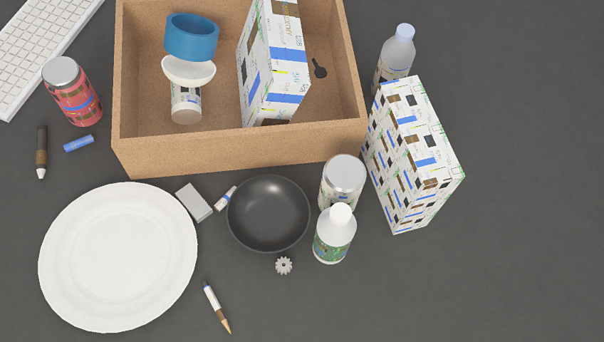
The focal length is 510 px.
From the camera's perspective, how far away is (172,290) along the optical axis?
0.790m

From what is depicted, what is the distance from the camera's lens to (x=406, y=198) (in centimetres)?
75.8

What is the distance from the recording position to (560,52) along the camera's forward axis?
1051mm

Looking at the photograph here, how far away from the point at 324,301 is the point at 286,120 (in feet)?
0.981

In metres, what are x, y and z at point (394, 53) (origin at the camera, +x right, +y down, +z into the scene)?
(0.156, -0.199, 0.864)

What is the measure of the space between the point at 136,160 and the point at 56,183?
164 mm

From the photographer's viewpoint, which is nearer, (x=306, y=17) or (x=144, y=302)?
(x=144, y=302)

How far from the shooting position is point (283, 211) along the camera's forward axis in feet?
2.839

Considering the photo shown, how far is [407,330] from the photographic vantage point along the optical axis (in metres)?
0.794

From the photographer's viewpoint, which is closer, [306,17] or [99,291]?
[99,291]

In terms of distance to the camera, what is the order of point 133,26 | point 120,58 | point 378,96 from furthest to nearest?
point 133,26, point 120,58, point 378,96

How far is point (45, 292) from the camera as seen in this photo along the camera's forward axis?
777 mm

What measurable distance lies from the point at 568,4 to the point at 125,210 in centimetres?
100.8

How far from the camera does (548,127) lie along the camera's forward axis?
0.970 m

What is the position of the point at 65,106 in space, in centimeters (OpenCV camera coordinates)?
(-39.6, -10.8, 85.7)

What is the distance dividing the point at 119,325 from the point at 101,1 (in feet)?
2.145

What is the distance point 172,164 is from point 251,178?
13.3 centimetres

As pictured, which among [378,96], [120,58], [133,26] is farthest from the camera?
[133,26]

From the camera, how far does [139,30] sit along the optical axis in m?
0.964

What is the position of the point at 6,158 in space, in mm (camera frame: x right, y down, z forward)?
(-514, -22, 888)

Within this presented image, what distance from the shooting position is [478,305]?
81.6 centimetres

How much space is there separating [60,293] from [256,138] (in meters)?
0.383
